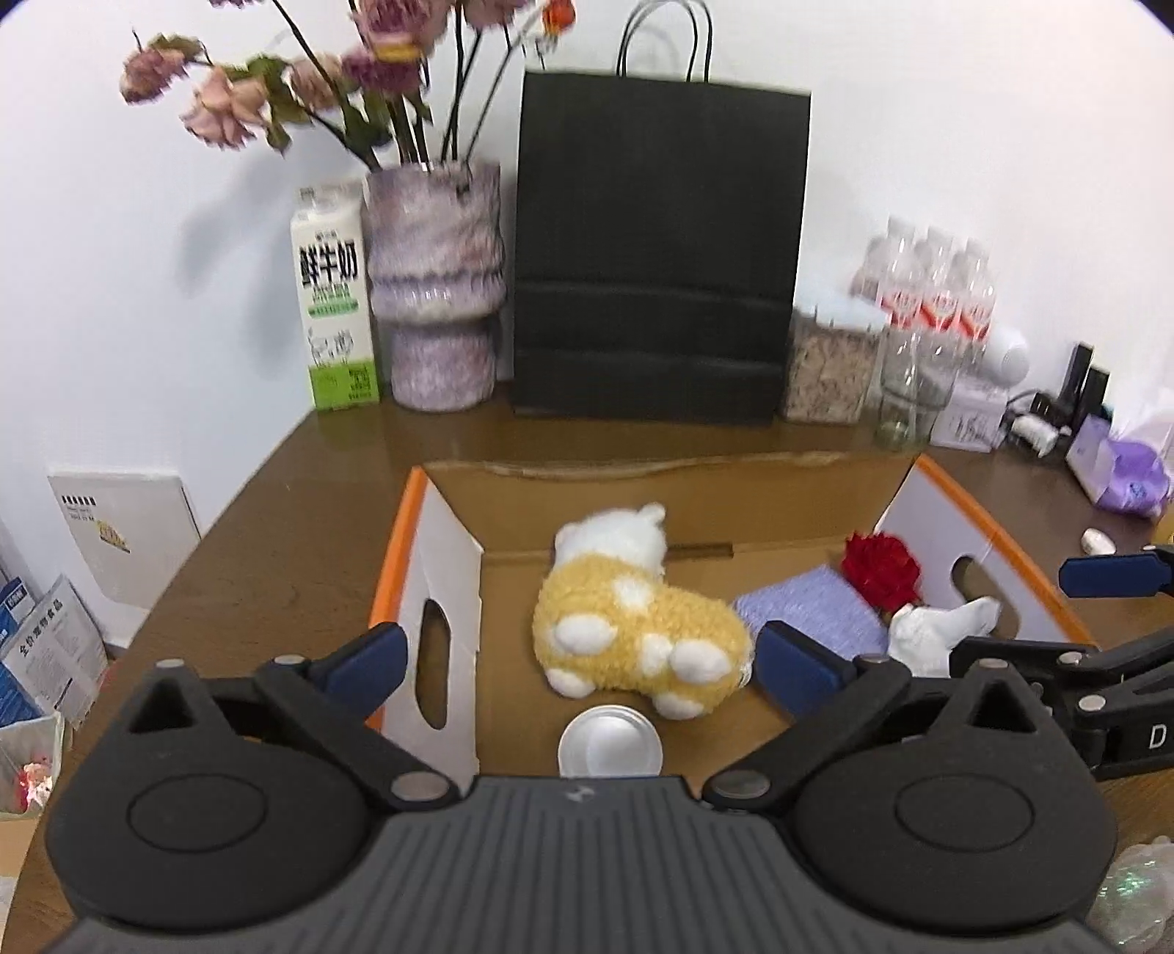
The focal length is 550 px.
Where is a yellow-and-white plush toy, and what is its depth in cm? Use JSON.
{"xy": [638, 630], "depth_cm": 23.0}
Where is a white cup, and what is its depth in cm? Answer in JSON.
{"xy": [610, 742], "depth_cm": 20.2}
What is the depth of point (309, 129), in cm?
46.0
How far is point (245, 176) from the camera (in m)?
0.481
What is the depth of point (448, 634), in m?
0.249
